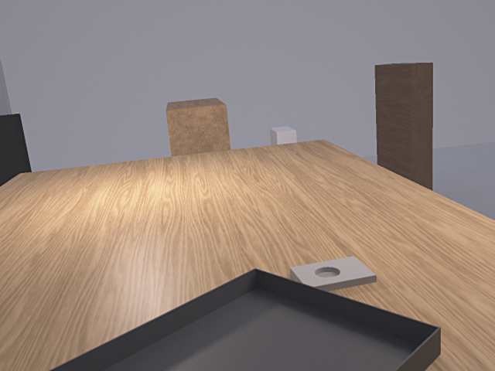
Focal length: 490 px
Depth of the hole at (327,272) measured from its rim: 7 millimeters
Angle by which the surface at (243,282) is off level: 90°
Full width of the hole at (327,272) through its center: 33 millimeters
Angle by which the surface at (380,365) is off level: 0°
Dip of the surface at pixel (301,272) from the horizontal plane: 1°
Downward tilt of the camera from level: 14°
